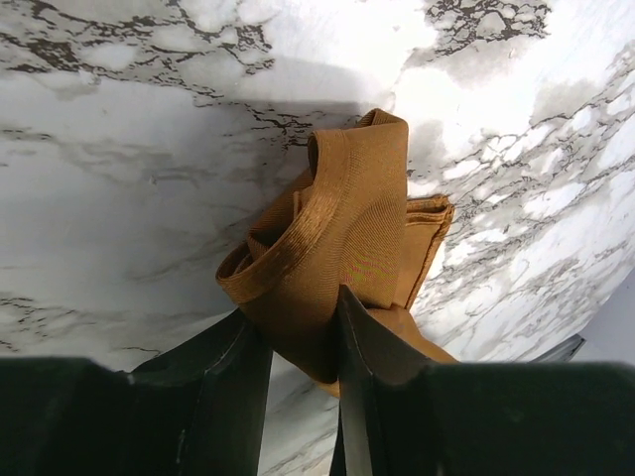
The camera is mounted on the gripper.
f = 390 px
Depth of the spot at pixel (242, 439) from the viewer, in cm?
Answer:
8.6
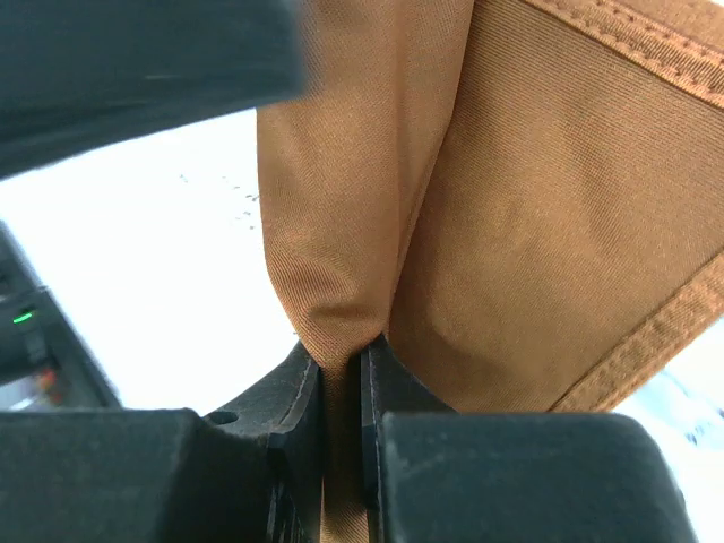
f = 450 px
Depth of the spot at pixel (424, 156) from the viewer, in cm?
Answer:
12.1
